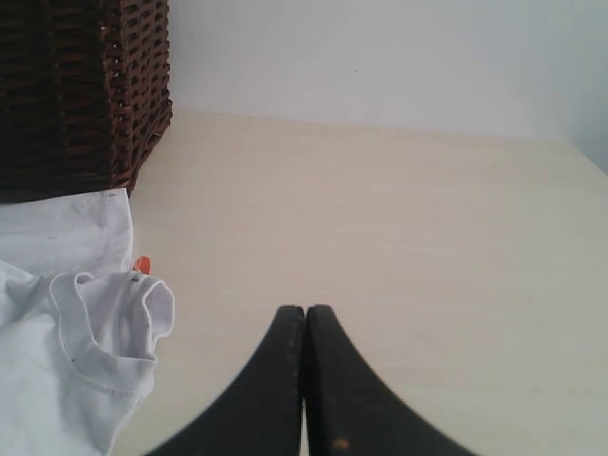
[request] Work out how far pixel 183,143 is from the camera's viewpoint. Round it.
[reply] 57 cm
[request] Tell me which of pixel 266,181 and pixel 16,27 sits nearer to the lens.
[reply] pixel 16,27
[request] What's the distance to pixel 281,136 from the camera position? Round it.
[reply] 62 cm
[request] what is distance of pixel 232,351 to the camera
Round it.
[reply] 33 cm
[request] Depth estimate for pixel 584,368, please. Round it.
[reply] 35 cm
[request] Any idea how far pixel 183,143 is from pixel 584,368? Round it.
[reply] 46 cm
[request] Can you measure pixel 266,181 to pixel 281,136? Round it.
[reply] 12 cm
